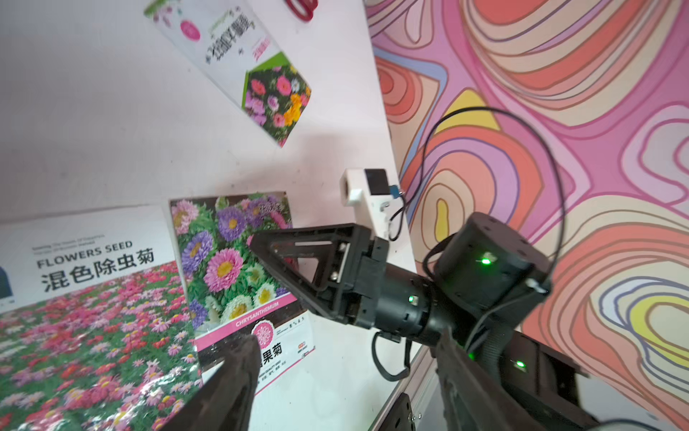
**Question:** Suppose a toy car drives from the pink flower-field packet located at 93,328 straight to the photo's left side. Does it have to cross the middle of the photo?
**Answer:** no

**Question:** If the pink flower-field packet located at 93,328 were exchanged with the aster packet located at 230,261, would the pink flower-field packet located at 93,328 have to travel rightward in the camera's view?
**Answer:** yes

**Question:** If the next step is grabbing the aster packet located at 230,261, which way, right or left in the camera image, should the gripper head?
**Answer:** left

